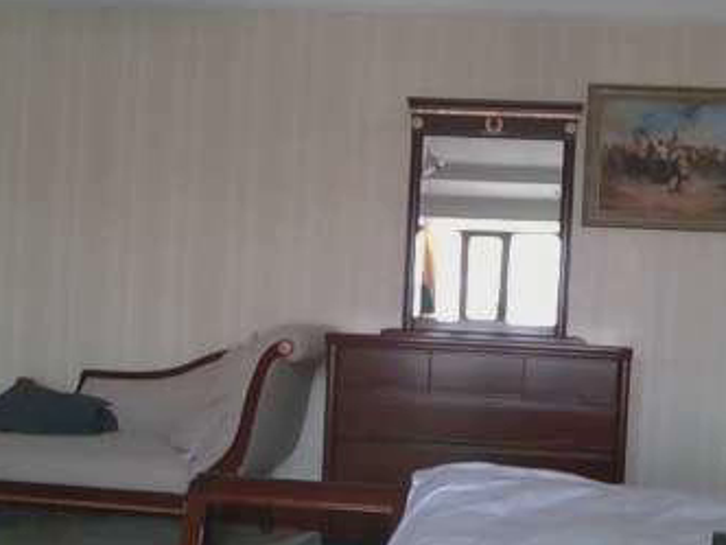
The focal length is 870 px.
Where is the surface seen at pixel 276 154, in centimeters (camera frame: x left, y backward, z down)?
(36.6, -393.0, -51.0)

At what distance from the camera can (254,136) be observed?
12.967 feet

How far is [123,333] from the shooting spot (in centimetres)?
400.1

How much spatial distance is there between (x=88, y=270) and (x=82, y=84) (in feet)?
2.723

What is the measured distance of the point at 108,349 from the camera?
157.86 inches

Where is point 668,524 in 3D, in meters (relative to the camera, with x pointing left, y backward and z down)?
(-0.488, -1.304, 0.402)

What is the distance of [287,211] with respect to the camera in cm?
390.4

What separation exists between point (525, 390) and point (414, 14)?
68.46 inches

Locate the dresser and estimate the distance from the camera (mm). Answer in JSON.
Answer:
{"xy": [473, 403], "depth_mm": 3231}

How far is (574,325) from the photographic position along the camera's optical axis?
364.7 centimetres

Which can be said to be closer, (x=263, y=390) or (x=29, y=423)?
(x=263, y=390)

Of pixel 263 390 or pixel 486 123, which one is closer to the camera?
pixel 263 390

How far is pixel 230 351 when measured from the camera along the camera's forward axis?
384.0cm

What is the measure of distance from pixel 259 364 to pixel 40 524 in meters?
1.333

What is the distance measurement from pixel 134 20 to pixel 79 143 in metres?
0.596

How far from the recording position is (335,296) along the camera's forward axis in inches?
151.20

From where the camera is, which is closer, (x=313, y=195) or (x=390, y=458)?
(x=390, y=458)

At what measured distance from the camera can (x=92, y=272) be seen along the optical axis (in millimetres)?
4045
